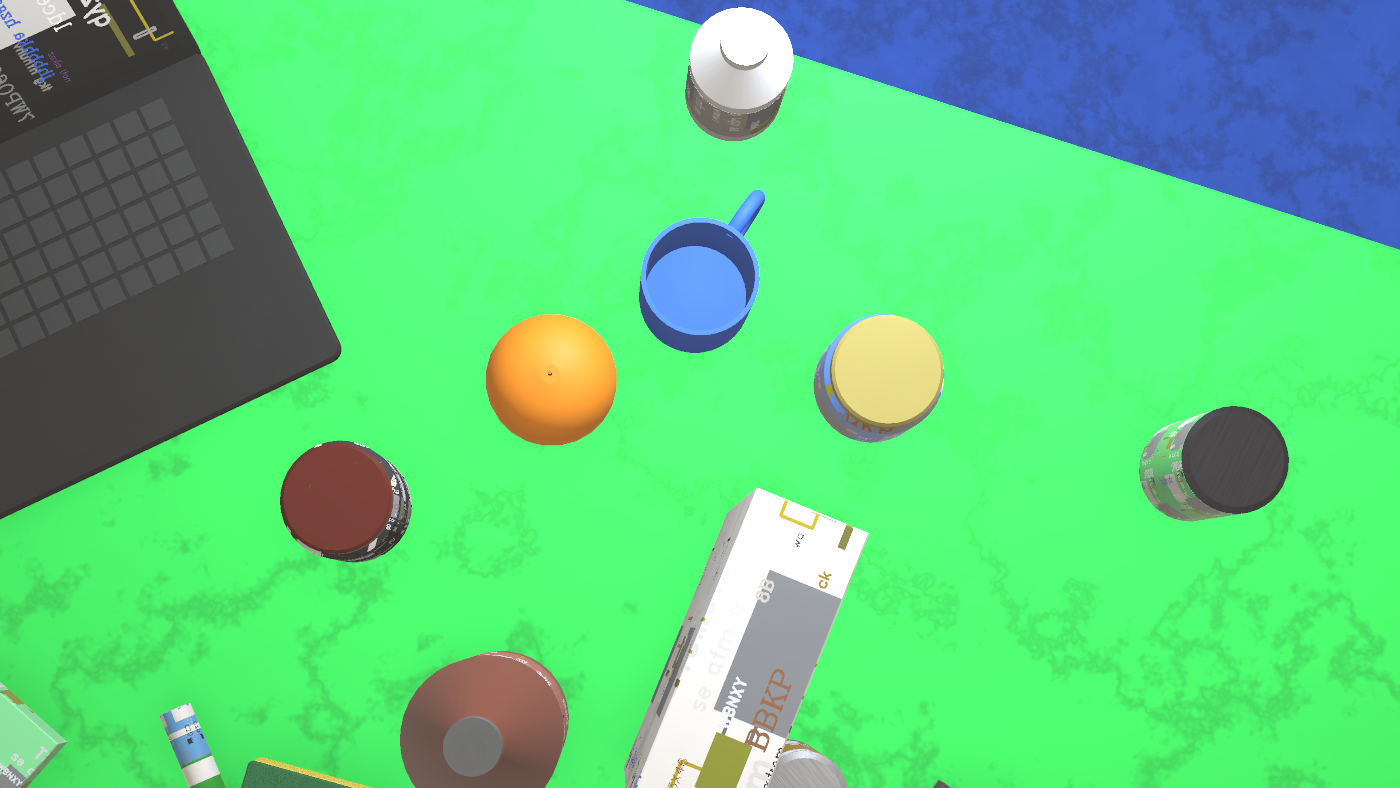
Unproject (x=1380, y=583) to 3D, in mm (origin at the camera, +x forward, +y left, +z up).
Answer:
(1521, -449, -125)

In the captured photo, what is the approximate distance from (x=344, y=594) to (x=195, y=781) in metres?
0.150

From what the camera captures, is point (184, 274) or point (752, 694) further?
point (184, 274)

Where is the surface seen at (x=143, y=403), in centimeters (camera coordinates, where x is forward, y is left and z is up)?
(148.9, 35.9, -0.6)

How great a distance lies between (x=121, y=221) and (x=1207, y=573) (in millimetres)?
746

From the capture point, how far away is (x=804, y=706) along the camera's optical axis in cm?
149.9

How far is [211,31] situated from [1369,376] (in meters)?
0.802

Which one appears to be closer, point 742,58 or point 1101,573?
point 742,58

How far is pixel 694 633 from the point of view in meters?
1.236

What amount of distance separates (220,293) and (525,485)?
23.4 cm

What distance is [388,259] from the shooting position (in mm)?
1516

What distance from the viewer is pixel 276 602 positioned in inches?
58.74

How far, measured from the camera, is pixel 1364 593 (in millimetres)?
1520

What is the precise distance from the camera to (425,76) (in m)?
1.528

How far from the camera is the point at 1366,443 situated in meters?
1.530

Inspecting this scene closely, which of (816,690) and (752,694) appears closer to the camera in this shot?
(752,694)

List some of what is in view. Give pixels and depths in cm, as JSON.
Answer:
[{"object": "jar", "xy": [879, 378], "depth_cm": 142.0}, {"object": "can", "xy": [1214, 465], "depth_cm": 140.1}]

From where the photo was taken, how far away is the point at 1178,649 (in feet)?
4.960
